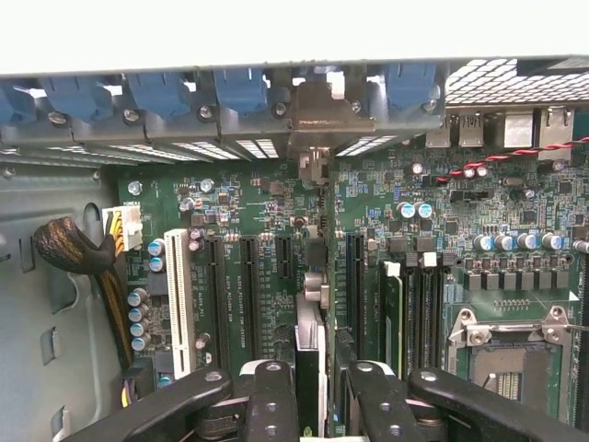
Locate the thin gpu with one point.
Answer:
(312, 305)

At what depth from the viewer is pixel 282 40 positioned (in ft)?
0.19

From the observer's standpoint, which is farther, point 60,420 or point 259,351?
point 259,351

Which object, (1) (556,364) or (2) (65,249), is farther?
(1) (556,364)

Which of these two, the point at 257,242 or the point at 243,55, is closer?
the point at 243,55

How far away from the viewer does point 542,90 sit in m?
0.15

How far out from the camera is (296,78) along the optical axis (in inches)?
3.79

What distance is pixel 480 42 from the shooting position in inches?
2.24

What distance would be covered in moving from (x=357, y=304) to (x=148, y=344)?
0.13m

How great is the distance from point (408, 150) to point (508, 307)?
11.3 centimetres

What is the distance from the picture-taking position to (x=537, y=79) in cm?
13.0

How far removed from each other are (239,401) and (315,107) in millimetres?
83

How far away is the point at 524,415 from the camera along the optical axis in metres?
0.09

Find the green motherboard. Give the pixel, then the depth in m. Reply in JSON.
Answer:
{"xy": [277, 267], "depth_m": 0.208}

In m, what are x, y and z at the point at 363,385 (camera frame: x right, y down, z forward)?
(0.020, 0.045, 0.101)

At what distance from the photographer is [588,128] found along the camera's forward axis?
202mm

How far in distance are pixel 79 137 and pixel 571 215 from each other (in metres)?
0.25

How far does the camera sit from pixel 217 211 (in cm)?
21.0

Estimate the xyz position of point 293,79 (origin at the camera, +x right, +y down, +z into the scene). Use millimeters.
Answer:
(0, -39, 96)
